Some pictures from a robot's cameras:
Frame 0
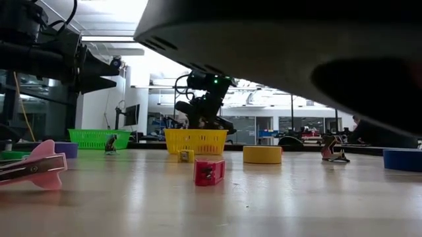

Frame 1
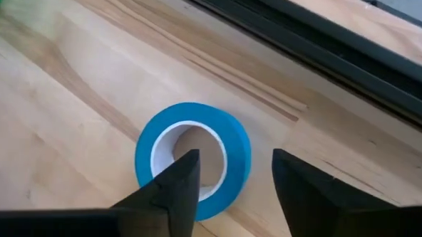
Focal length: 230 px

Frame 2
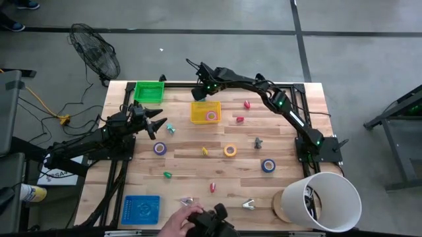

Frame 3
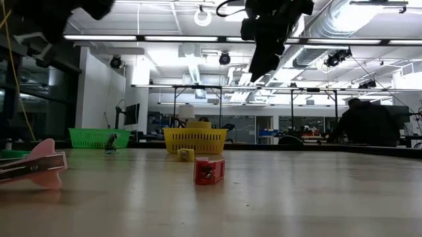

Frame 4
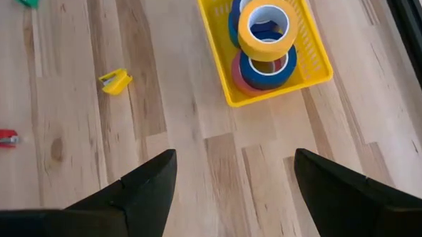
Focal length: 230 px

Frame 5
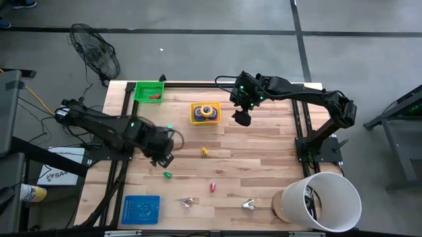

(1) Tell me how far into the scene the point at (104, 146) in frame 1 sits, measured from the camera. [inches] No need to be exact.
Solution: 6
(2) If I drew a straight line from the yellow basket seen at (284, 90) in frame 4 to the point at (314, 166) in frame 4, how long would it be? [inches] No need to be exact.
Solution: 6
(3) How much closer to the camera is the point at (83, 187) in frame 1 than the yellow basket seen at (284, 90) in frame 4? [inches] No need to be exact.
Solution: 3
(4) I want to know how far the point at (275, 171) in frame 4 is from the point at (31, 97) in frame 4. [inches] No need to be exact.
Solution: 14
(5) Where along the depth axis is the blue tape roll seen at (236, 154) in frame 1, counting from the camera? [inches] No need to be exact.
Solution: 5
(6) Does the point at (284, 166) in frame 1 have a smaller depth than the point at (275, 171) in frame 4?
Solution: yep
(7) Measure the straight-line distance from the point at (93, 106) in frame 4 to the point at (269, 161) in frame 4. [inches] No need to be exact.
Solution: 10
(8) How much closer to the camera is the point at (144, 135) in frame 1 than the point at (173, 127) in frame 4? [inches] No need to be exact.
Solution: 7
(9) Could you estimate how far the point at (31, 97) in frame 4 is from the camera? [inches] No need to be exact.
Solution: 13
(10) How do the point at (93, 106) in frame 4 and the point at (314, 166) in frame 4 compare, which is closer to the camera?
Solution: point at (314, 166) in frame 4
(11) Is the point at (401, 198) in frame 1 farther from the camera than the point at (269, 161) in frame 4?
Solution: nope
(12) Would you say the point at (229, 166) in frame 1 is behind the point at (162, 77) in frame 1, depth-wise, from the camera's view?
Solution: nope
